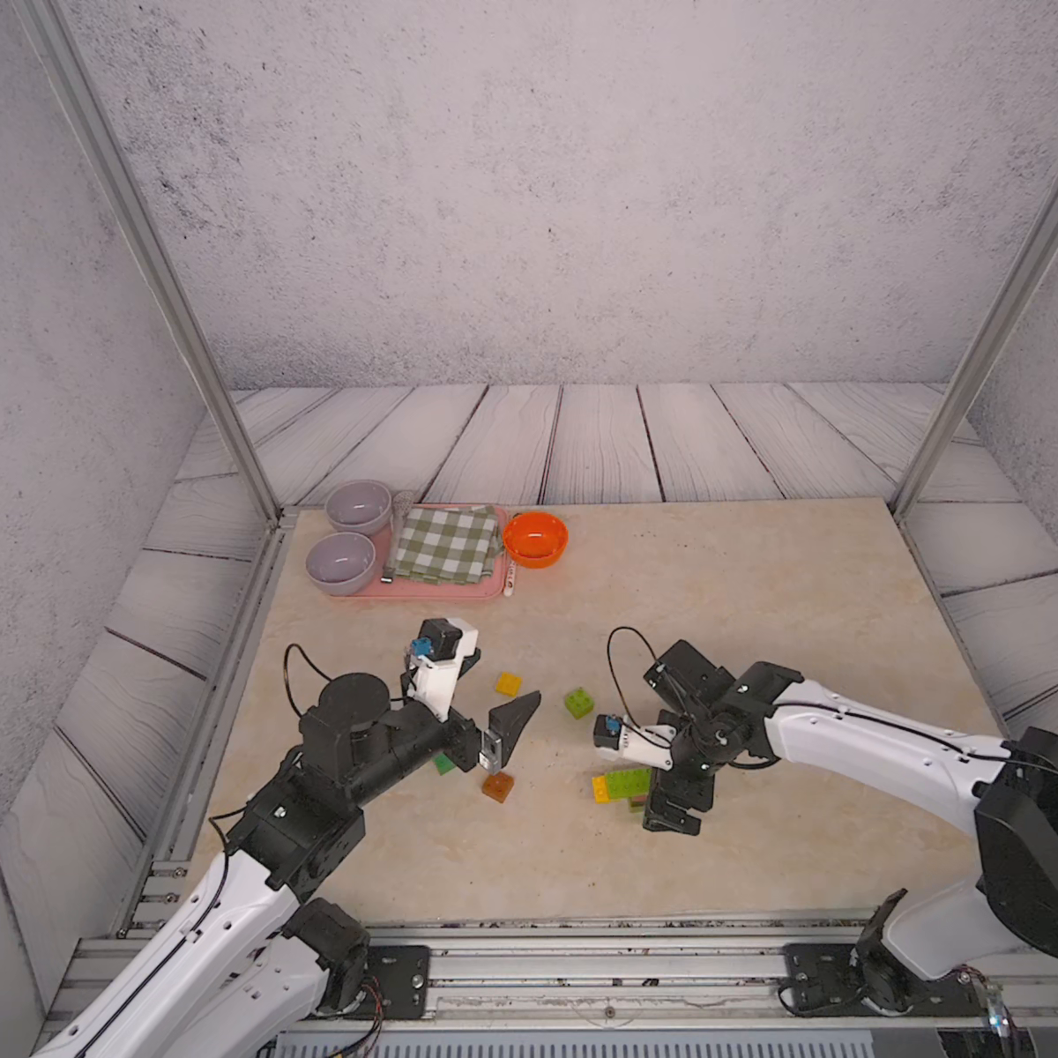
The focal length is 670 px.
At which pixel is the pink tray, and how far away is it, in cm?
(386, 584), 111.4 cm
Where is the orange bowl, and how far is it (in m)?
(539, 540), 1.144 m
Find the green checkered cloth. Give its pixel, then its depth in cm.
(458, 544), 116.6 cm
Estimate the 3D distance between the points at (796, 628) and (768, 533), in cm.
20.6
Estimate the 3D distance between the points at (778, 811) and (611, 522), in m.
0.563
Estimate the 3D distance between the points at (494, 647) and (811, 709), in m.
0.567
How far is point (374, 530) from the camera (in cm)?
114.7
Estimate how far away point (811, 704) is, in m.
0.577
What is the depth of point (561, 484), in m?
1.236
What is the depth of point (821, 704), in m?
0.574
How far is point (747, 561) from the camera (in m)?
1.163
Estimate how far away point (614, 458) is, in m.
1.196
